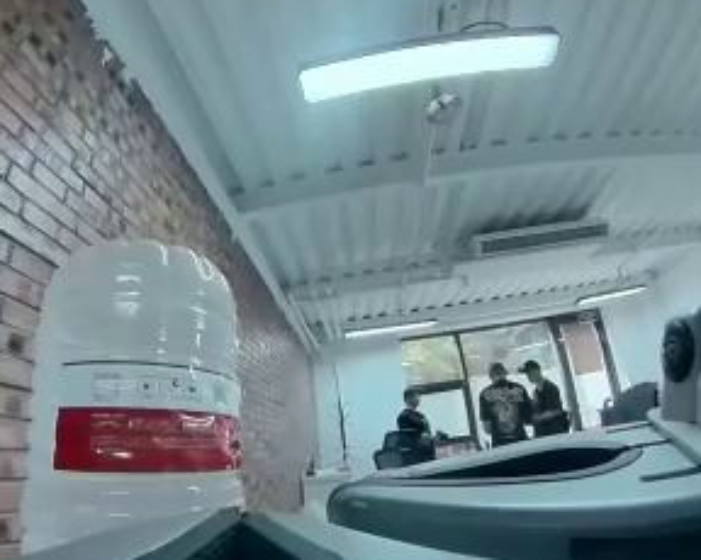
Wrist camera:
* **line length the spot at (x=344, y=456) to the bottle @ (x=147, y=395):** 4.47 m
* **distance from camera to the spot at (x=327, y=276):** 4.01 m
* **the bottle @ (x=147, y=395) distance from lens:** 0.27 m
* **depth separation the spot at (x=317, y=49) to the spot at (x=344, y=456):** 2.45 m
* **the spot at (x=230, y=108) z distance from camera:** 1.98 m
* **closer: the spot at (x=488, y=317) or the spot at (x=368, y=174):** the spot at (x=368, y=174)
